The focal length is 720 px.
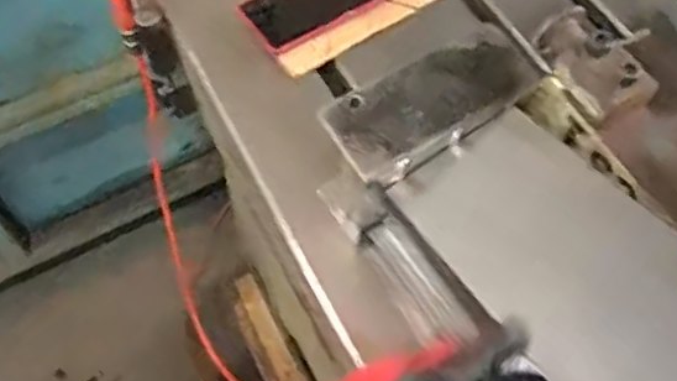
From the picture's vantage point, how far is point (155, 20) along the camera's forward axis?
2.465 feet

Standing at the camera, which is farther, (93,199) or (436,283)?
(93,199)

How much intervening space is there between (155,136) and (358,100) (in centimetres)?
105.3

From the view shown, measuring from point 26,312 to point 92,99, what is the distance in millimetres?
717

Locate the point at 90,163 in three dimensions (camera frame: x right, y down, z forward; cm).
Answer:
(-49.8, -5.4, 142.8)

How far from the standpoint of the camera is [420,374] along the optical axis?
1.289 feet

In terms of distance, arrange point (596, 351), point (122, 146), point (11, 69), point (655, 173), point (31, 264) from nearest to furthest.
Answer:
point (596, 351) < point (655, 173) < point (11, 69) < point (122, 146) < point (31, 264)

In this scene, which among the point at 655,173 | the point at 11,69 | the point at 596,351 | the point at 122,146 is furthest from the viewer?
the point at 122,146

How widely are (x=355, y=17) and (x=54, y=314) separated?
1298 millimetres

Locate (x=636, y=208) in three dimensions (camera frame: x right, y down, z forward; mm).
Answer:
(201, 12, 498)

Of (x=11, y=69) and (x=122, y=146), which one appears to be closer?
(x=11, y=69)

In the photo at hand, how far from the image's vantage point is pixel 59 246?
161.4cm

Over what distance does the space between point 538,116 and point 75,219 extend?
124.2cm

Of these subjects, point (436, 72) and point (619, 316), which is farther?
point (436, 72)

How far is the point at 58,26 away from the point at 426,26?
63.6cm

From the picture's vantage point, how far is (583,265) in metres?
0.499

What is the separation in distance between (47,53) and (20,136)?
17.5 cm

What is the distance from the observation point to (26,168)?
1.313m

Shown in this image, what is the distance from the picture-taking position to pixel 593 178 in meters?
0.511

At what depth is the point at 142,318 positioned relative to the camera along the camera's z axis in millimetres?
1741

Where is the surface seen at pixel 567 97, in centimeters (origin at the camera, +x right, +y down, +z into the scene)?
(17.2, -7.1, 54.8)

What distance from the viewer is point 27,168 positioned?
131.6 cm

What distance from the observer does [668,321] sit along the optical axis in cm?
47.1
